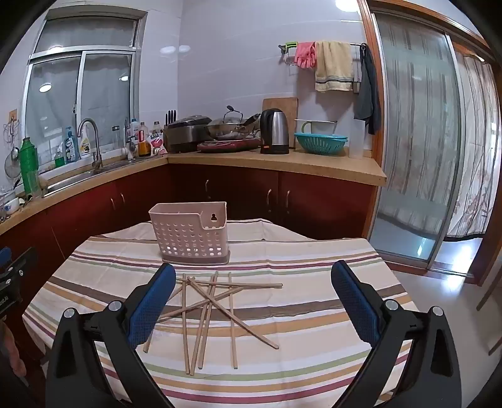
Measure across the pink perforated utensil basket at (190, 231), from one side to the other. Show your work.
Actual size ≈ 15.4 cm
Opposite edges: (188, 202), (190, 264)
Apparent size = sqrt((190 - 188)^2 + (264 - 202)^2) = 62 px
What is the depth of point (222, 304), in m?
0.350
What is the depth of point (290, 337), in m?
0.273
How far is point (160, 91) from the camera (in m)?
1.375
